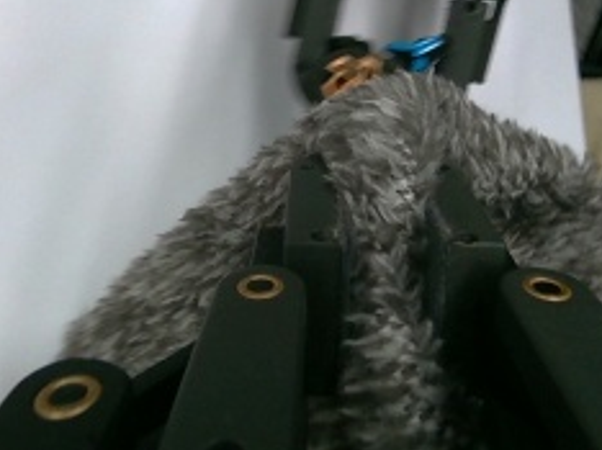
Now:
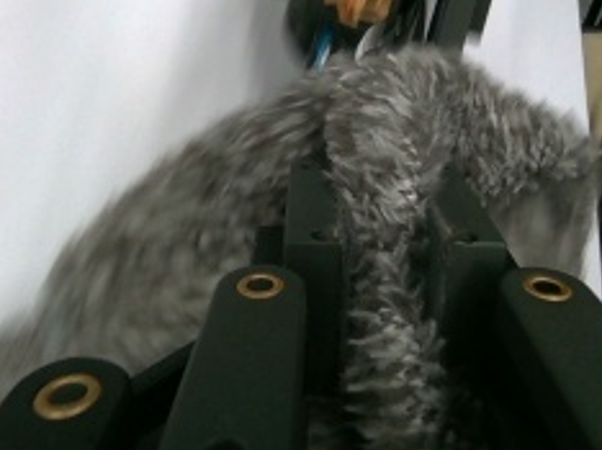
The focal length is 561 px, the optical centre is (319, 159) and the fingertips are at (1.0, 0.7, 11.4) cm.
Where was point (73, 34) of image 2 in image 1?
[74, 103]
